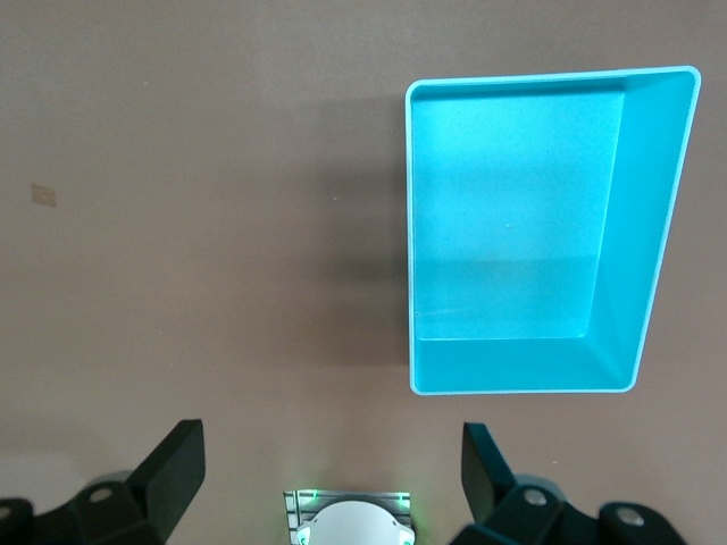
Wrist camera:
[request] how far to the turquoise bin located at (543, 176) from the fingertips
Tell me briefly.
[reply] About 42.2 cm straight-line.
